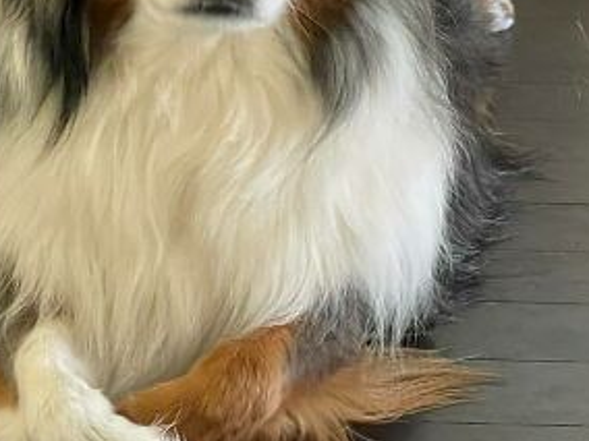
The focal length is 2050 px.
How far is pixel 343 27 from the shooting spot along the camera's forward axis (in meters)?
2.21

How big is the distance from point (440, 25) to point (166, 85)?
47 centimetres

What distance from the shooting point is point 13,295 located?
91.1 inches

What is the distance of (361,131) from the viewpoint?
228cm

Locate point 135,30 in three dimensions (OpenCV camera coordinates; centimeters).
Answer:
(-17, -20, 217)

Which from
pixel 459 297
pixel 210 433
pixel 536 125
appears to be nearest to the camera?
pixel 210 433

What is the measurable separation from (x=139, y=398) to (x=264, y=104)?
13.6 inches

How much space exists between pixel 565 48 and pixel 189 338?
1.23 metres

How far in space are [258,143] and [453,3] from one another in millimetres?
607

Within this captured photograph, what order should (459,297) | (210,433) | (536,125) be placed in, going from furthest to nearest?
(536,125)
(459,297)
(210,433)

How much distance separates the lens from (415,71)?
2326mm

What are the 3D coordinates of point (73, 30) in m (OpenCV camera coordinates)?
(-0.24, -0.20, 2.17)

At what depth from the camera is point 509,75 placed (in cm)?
322

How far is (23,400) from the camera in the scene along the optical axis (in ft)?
7.21

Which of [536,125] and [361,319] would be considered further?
[536,125]

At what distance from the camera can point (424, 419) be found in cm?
235

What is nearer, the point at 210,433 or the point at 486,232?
the point at 210,433

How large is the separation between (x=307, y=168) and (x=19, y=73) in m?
0.33

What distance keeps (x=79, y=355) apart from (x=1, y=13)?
1.29 ft

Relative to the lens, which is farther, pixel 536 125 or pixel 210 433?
pixel 536 125

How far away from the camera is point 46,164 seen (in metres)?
2.26

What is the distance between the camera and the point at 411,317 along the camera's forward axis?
2.46 m

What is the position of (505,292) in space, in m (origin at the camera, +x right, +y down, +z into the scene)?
(0.27, 0.09, 2.62)
